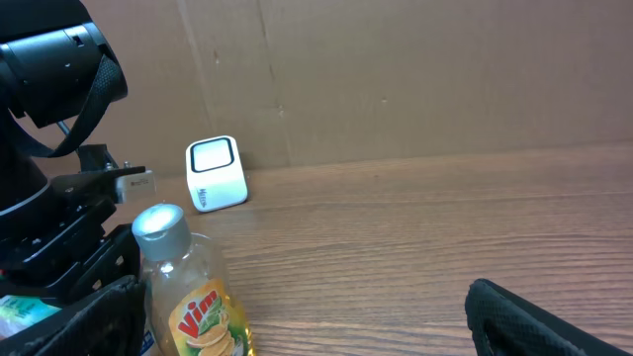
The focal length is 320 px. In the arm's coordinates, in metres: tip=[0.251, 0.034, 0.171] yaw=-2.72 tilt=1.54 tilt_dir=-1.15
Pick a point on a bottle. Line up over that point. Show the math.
Bottle: pixel (196, 316)
Where the gripper would land: below the picture
Error right in the picture ≈ -0.092 m
Error up in the picture ≈ 0.080 m
Picture right, in the arm's axes = (cos(yaw), sin(yaw)) = (cos(-2.72), sin(-2.72)) = (-0.912, -0.409)
Picture up, in the arm's axes = (-sin(yaw), cos(yaw)) = (0.409, -0.912)
Move = error right × picture right + error up × picture up = -0.092 × (-0.912, -0.409) + 0.080 × (0.409, -0.912) = (0.117, -0.035) m
New position = tip + move = (0.251, 0.034) + (0.117, -0.035) = (0.368, -0.001) m
Length of the move = √(0.117² + (-0.035)²) = 0.122 m
Lined up before the move (within 0.02 m)? 0.122 ≥ 0.02, so no
